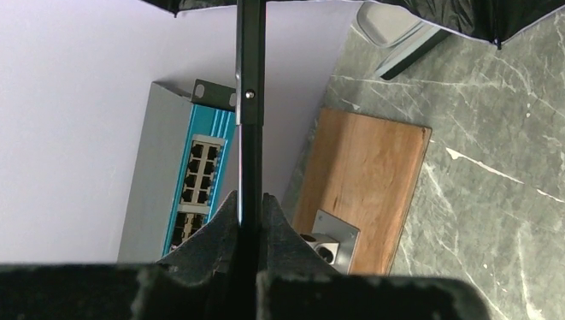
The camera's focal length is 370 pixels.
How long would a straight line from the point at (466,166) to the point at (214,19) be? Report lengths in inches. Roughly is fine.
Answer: 16 in.
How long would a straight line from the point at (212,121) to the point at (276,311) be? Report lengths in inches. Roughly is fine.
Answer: 12 in.
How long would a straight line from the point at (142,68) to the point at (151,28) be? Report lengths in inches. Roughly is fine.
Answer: 2 in.
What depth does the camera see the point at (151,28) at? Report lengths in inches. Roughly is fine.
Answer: 21 in.
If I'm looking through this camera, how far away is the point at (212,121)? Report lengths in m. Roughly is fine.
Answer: 0.32 m.
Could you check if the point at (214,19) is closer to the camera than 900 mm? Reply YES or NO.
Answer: YES.
